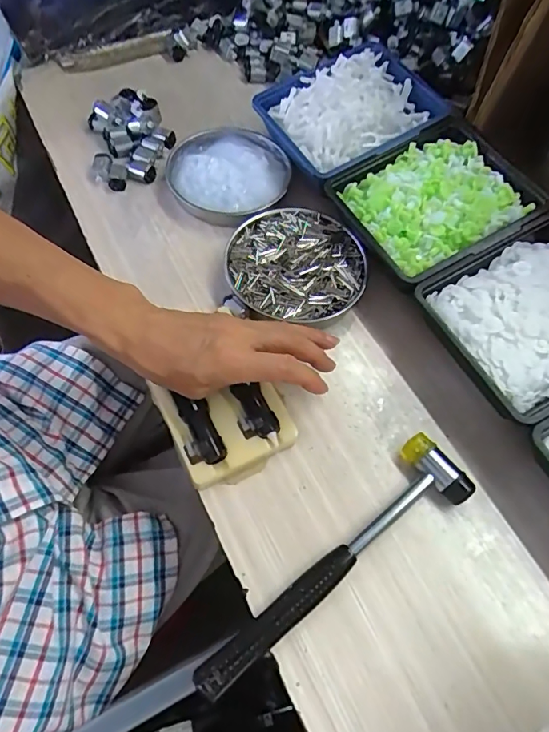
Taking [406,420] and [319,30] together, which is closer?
[406,420]

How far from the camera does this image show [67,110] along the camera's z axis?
0.585m

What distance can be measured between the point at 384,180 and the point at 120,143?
30.3 cm

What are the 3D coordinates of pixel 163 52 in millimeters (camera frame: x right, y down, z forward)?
(-149, -421, 639)

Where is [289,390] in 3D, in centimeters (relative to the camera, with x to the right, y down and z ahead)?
(1.3, 2.1, 41.6)

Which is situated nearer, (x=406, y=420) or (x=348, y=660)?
(x=348, y=660)

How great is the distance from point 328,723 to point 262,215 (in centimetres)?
42.9

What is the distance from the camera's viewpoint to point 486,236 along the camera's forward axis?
43.0 centimetres

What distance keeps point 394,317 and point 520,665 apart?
296mm

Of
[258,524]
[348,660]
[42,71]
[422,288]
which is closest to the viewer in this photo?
[348,660]

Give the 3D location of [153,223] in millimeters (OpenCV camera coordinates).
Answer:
(-129, -152, 507)

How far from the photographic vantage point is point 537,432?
349 millimetres

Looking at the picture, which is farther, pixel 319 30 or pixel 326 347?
pixel 319 30

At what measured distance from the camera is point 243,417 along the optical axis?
15.05 inches

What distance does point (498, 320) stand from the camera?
15.24 inches

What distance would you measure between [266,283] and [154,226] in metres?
0.150

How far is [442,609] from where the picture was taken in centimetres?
34.2

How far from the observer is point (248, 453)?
0.373 metres

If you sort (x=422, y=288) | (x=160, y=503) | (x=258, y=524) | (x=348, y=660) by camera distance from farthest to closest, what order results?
(x=160, y=503), (x=422, y=288), (x=258, y=524), (x=348, y=660)

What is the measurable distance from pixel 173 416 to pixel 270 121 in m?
0.338

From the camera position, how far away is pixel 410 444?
38.5 centimetres

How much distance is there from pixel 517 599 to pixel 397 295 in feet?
0.909

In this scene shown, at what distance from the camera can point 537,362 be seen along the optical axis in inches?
14.78
